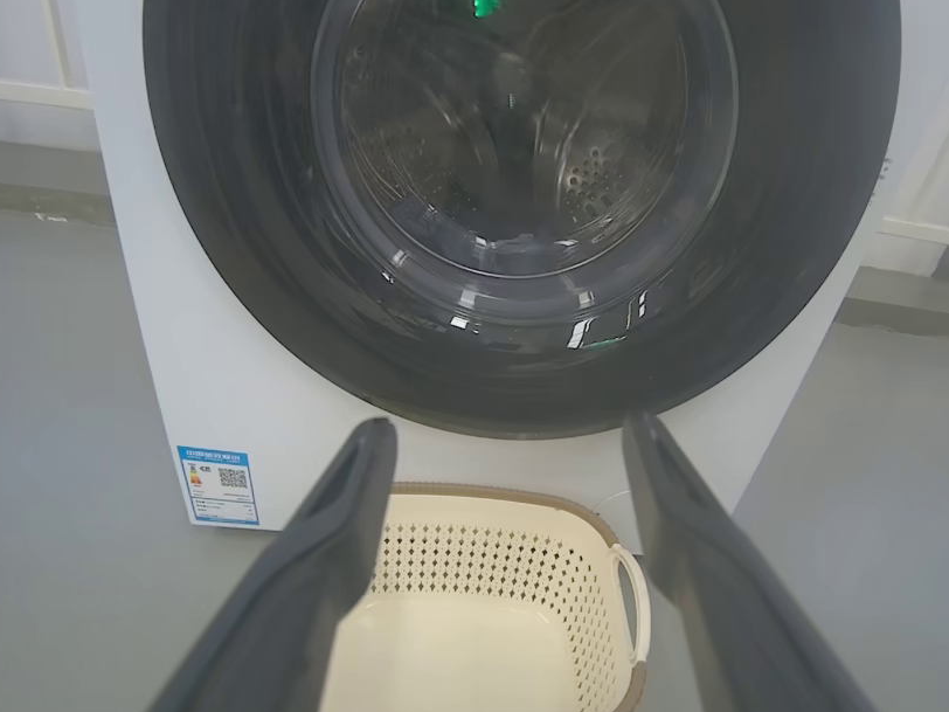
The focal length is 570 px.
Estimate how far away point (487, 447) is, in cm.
52.7
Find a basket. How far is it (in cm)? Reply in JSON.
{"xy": [503, 552], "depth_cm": 55.4}
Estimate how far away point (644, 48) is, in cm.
37.2
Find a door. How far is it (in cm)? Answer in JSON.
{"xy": [246, 215], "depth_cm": 37.7}
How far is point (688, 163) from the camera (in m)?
0.40
